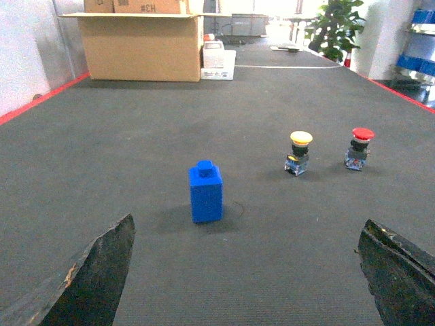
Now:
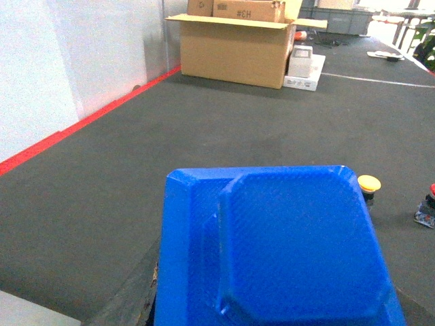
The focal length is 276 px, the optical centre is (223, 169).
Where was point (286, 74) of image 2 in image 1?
[202, 66]
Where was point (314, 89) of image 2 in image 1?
[231, 78]
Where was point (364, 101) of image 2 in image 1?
[278, 83]
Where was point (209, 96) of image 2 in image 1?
[125, 95]
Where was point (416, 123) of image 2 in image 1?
[326, 95]
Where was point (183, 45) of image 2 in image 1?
[86, 47]
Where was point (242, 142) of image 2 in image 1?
[169, 131]
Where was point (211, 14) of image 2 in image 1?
[113, 11]
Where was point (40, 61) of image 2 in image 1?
out of view
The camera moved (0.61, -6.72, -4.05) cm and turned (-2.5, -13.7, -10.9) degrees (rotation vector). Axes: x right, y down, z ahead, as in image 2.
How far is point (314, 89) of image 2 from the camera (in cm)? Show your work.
In image 1: (231, 78)
Lens distortion: small
Without the rotation = (231, 78) rotated by (2.5, 13.7, 10.9) degrees = (319, 70)
Shift in y = 70 − 89 = -19 px
Pixels from centre = 70 − 169 = -99 px
Depth = (focal length × move down − pixels from centre × move ahead) ÷ shift = (276 × (-6.72) − (-99) × (-4.05)) ÷ (-19) = (-1854.72 − 400.95) ÷ (-19) = -2255.67 ÷ (-19) = 118.7 cm
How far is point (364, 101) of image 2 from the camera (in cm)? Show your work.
In image 1: (278, 83)
Lens distortion: small
Without the rotation = (278, 83) rotated by (2.5, 13.7, 10.9) degrees = (371, 81)
Shift in y = 81 − 101 = -20 px
Pixels from centre = 81 − 169 = -88 px
Depth = (focal length × move down − pixels from centre × move ahead) ÷ shift = (276 × (-6.72) − (-88) × (-4.05)) ÷ (-20) = (-1854.72 − 356.4) ÷ (-20) = -2211.12 ÷ (-20) = 110.6 cm
